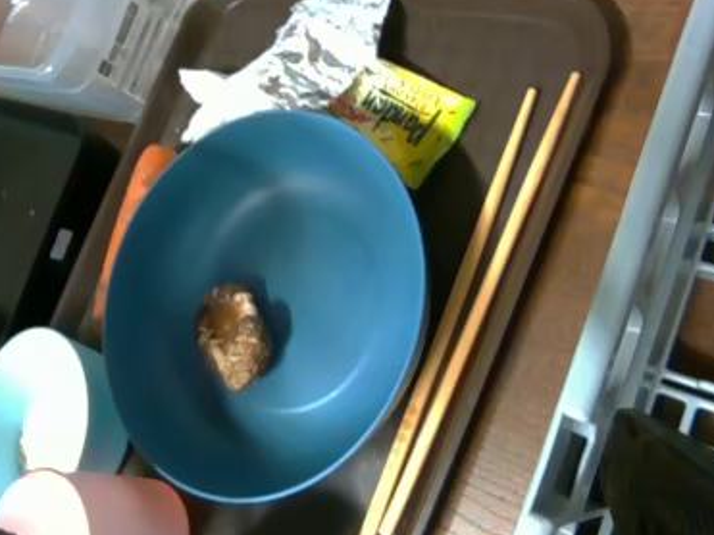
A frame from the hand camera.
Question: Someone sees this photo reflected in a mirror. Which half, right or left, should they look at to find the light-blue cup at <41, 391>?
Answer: Right

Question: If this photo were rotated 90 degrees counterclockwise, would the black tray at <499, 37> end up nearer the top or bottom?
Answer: Top

